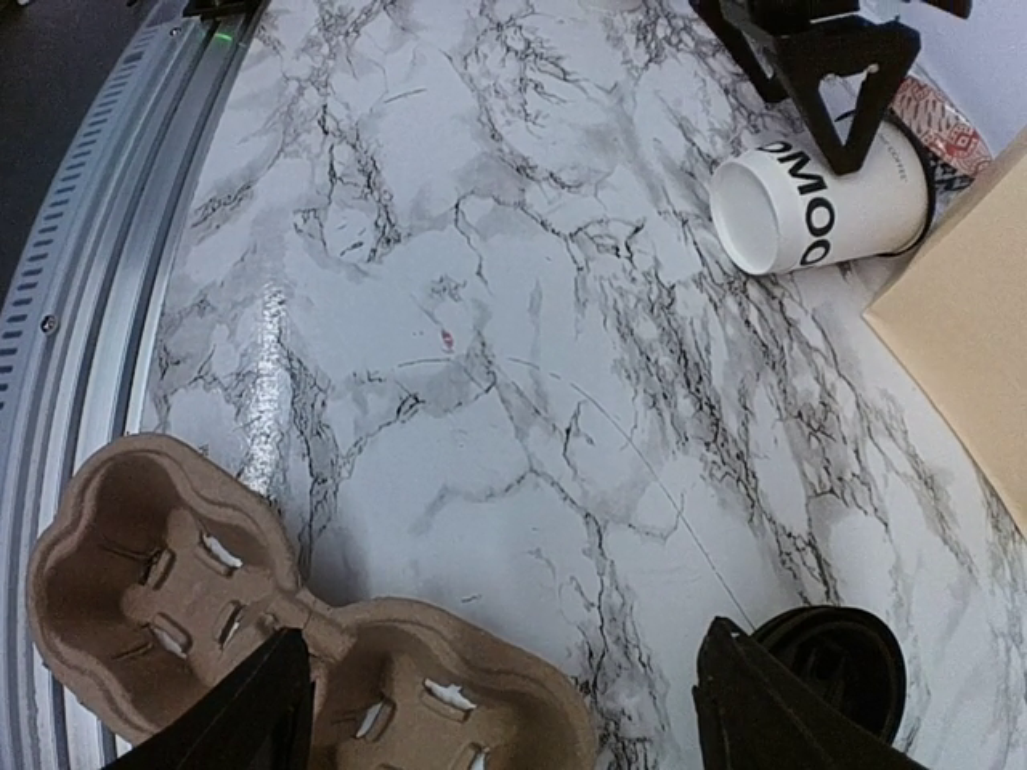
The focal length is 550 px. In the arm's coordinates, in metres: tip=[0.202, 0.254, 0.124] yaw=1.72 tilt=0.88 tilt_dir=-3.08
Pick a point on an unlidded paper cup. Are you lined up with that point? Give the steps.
Unlidded paper cup: at (787, 215)
Where the gripper would land if lowered straight down: (482, 643)
Offset right in the picture ≈ 0.139 m
Offset up in the picture ≈ 0.169 m
Picture right, in the arm's axes = (cos(yaw), sin(yaw)) = (cos(1.72), sin(1.72)) = (-0.149, 0.989)
Picture up, in the arm's axes = (-sin(yaw), cos(yaw)) = (-0.989, -0.149)
Move = offset right × picture right + offset up × picture up = 0.139 × (-0.149, 0.989) + 0.169 × (-0.989, -0.149) = (-0.188, 0.112) m
Goal = tip + move = (0.202, 0.254) + (-0.188, 0.112) = (0.014, 0.366) m
Distance to move = √((-0.188)² + 0.112²) = 0.219 m
Lined up (within 0.02 m)? 0.219 ≥ 0.02, so no
